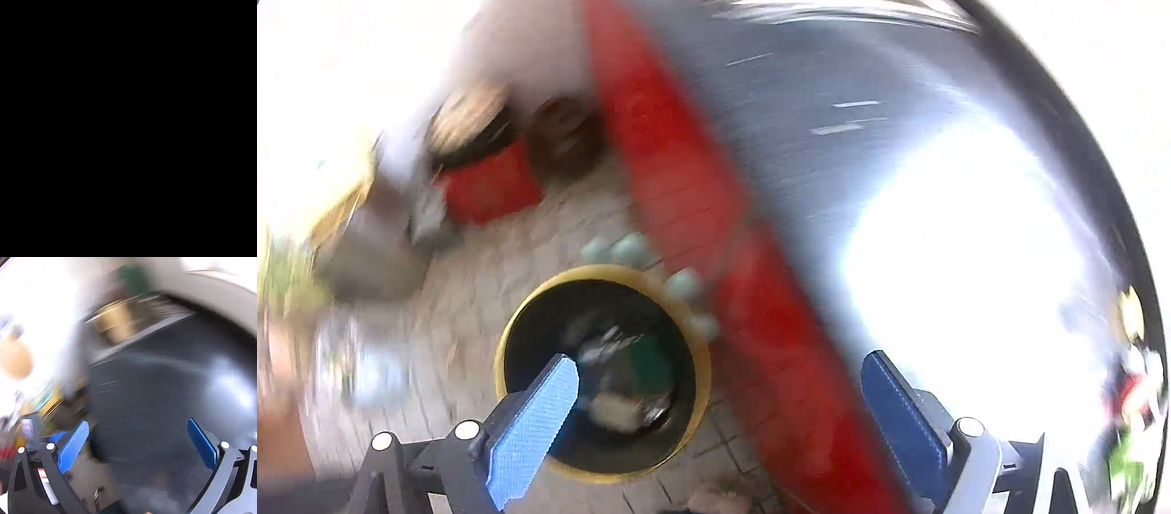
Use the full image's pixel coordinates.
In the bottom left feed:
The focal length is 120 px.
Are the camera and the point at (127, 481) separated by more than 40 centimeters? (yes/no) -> No.
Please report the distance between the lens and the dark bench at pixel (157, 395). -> About 26.6 centimeters.
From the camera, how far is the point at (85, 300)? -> About 75.4 centimeters.
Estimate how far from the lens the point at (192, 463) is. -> About 16.7 centimeters.
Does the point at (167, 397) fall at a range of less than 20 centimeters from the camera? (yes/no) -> No.
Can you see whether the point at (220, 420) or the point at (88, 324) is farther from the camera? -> The point at (88, 324).
